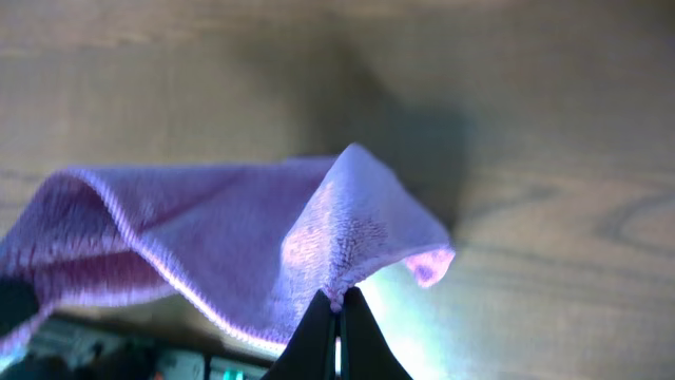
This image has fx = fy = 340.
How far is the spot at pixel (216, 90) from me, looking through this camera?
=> Roughly 422 mm from the viewpoint.
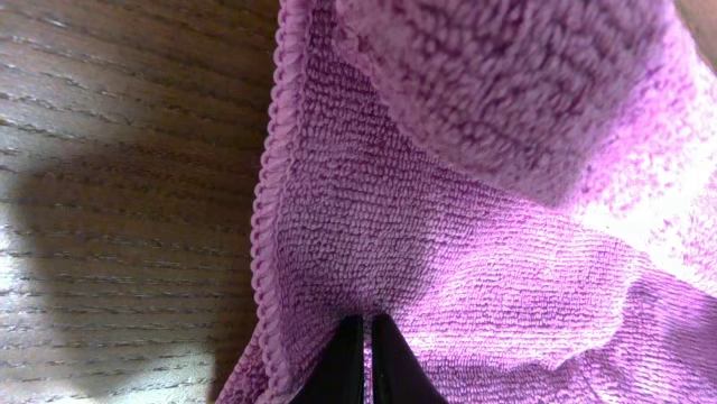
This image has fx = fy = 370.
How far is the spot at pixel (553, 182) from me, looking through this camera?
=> Roughly 96 mm from the viewpoint.
